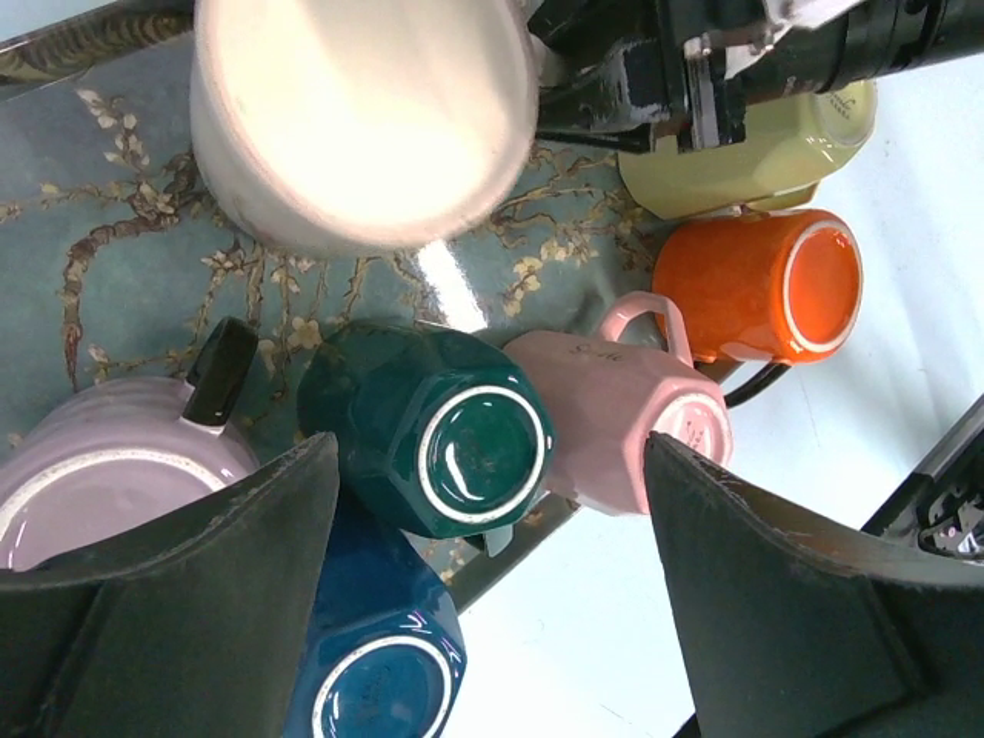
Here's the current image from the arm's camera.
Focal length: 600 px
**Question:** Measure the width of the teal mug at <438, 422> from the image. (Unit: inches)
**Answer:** 2.8in

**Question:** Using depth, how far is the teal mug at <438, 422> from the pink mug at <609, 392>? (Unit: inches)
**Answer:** 3.4in

